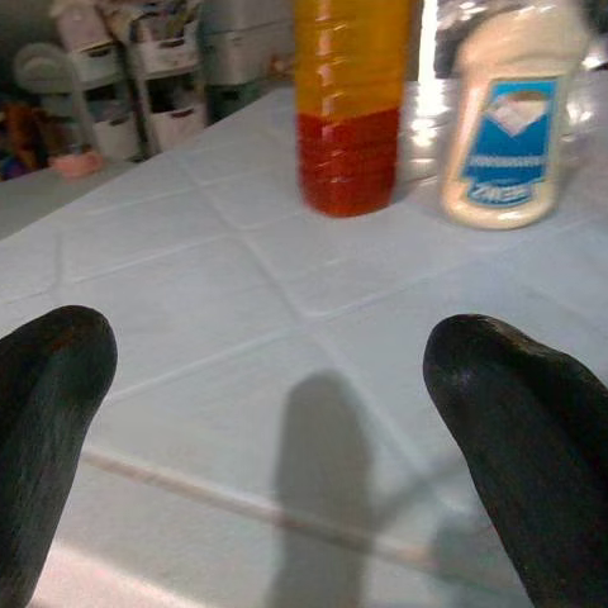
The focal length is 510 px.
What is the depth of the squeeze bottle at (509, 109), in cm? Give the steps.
Physical size ~ 4.9 cm
Edges: (463, 100), (563, 121)
Size in pixels = sqrt((563 - 463)**2 + (121 - 100)**2) = 102 px
Distance from the camera = focal length * physical size / size in pixels = 510 * 4.9 / 102 = 24.5 cm
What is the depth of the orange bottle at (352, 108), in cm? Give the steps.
Physical size ~ 5.8 cm
Edges: (297, 108), (399, 108)
Size in pixels = 399 - 297 = 102 px
Distance from the camera = focal length * physical size / size in pixels = 510 * 5.8 / 102 = 29.0 cm
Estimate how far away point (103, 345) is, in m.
0.097
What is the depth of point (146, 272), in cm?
28.5
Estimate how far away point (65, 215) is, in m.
0.380
